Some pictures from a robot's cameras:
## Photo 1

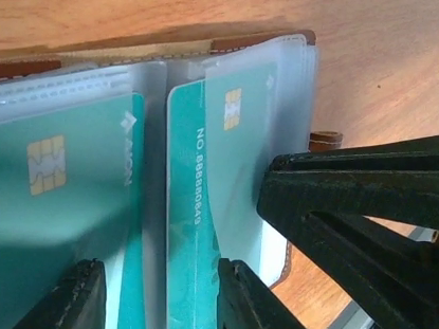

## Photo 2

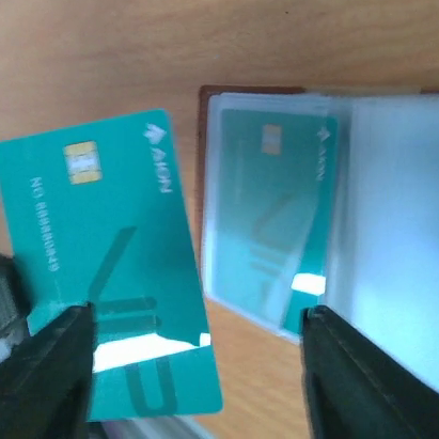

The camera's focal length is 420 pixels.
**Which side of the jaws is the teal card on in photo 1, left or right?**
Left

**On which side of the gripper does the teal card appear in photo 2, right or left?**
Left

